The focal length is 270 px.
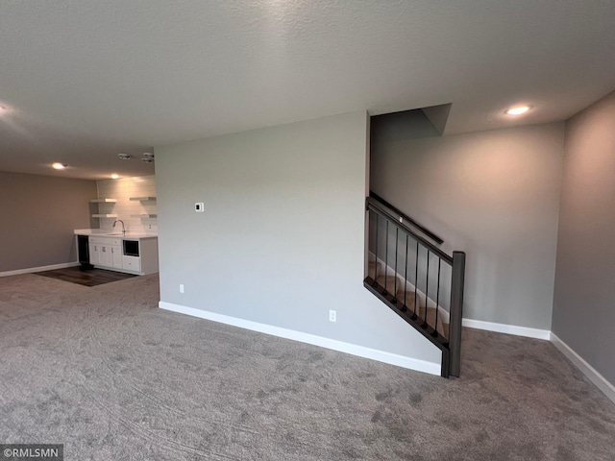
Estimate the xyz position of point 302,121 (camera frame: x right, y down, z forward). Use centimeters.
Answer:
(-5, -111, 277)

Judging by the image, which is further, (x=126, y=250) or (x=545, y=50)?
(x=126, y=250)

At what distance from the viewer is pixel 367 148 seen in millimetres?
2537

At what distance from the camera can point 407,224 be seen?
343cm

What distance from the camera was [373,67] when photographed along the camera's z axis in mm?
1746

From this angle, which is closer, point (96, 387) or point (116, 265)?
point (96, 387)

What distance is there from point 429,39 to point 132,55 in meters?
1.68

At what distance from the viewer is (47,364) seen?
2484 mm

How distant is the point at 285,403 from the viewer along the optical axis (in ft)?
6.55

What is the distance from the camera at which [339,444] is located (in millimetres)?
1656

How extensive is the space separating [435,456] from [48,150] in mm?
5639

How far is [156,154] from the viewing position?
150 inches

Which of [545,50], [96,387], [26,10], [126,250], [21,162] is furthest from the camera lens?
[126,250]

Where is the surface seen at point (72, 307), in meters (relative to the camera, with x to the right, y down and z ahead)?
(-3.41, 1.12, 3.95)

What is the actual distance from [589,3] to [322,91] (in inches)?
56.8

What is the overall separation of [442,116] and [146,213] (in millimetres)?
6724

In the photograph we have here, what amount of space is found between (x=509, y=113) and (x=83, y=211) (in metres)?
9.18

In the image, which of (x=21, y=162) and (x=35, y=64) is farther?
(x=21, y=162)

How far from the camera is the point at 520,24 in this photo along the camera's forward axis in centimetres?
132

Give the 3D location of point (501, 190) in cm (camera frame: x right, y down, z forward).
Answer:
(218, -45, 307)

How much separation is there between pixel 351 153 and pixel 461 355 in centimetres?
225

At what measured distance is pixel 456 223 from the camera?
129 inches

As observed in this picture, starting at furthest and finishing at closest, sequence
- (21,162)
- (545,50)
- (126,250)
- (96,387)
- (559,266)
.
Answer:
(126,250) > (21,162) > (559,266) > (96,387) > (545,50)
